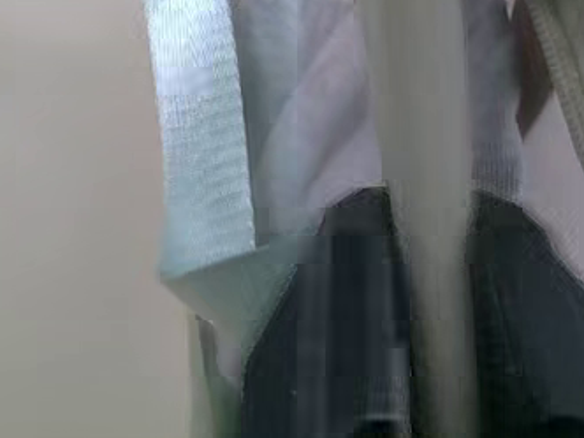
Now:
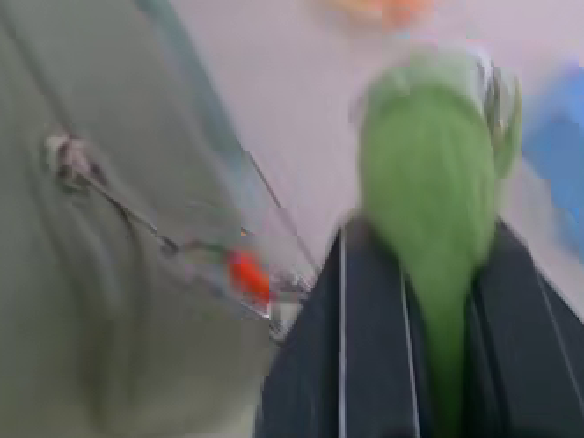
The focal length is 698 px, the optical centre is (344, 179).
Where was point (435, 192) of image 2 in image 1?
moved
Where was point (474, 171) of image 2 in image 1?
moved
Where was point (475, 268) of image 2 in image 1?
on the gripper
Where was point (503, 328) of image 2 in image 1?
on the gripper
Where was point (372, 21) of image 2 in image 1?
out of view
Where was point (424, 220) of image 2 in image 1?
moved
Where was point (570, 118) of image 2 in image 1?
out of view
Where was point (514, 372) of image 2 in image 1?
on the gripper
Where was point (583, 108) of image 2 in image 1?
out of view
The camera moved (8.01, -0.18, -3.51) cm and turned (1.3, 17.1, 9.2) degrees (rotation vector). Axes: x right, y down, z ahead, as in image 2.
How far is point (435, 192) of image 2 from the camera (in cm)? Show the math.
Match in image 1: it moved, so can't triangulate
Depth by eye ≈ 7.5 cm
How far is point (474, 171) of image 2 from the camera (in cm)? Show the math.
Match in image 1: it moved, so can't triangulate
Depth by eye ≈ 7.7 cm
